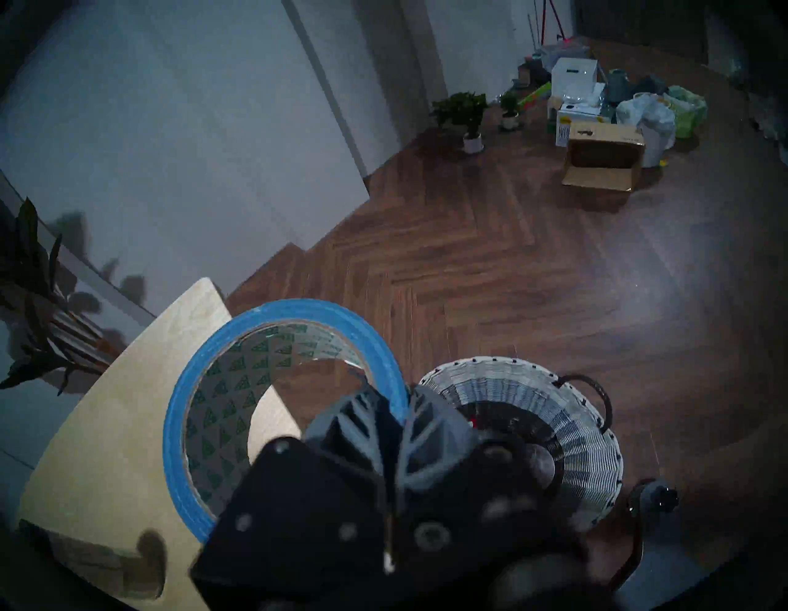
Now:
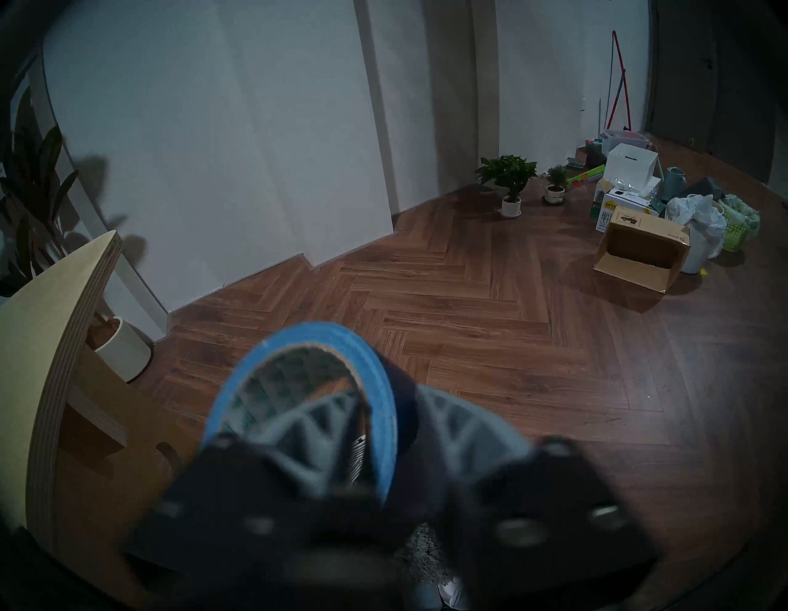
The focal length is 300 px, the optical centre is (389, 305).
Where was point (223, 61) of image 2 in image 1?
[163, 81]
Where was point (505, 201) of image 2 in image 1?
[466, 139]
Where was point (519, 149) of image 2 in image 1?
[465, 82]
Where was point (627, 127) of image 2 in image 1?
[560, 35]
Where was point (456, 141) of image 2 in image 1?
[403, 90]
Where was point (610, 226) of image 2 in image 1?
[569, 142]
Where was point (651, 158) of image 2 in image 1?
[592, 66]
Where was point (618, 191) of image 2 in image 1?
[569, 105]
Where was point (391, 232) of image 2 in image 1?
[367, 197]
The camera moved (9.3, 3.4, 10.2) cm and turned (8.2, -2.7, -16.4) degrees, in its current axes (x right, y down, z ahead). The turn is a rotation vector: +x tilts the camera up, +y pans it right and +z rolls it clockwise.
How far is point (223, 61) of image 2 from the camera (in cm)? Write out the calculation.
In image 1: (163, 81)
Lens distortion: too large to triangulate
Depth: about 103.4 cm
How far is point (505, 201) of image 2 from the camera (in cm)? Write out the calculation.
In image 1: (466, 139)
Lens distortion: too large to triangulate
Depth: about 159.5 cm
